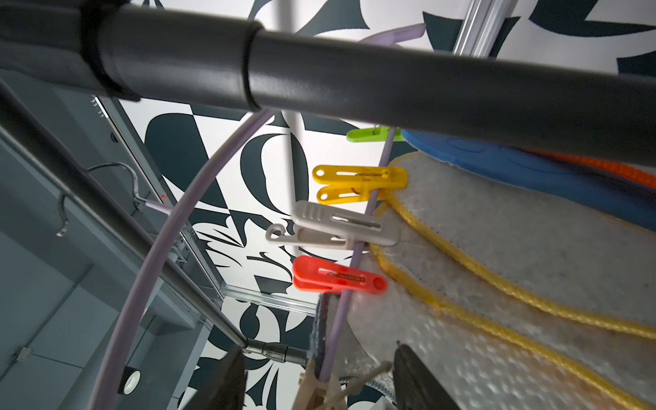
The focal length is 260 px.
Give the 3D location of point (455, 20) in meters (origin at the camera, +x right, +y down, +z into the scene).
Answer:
(0.140, -0.189, 0.292)

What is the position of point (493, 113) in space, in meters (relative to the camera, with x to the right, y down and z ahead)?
(0.047, -0.024, 0.076)

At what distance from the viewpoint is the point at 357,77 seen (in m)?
0.076

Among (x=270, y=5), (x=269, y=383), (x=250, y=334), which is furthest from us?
(x=250, y=334)

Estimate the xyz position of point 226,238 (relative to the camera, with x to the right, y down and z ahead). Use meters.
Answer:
(-0.284, 0.087, 0.722)

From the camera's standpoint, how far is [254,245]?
719 millimetres

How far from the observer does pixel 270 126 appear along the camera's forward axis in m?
0.432

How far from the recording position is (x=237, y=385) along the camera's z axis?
2.95 inches

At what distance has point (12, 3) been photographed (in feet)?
0.258

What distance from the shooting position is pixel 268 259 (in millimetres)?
765

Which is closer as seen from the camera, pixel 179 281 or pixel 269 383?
pixel 179 281

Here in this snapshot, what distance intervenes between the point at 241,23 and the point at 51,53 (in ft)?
0.199

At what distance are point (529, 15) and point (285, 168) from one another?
0.384m

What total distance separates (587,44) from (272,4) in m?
0.353

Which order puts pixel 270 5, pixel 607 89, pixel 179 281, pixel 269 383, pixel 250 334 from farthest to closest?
pixel 250 334, pixel 269 383, pixel 270 5, pixel 179 281, pixel 607 89

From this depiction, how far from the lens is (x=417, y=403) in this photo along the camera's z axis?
0.076m

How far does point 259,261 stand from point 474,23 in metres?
0.710

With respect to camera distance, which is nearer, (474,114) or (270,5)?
(474,114)

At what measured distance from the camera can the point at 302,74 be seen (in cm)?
7.8

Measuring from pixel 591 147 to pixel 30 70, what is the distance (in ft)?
0.590

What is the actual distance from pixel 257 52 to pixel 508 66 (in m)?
0.072

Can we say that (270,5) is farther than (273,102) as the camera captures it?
Yes

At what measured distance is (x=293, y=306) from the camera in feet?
3.135
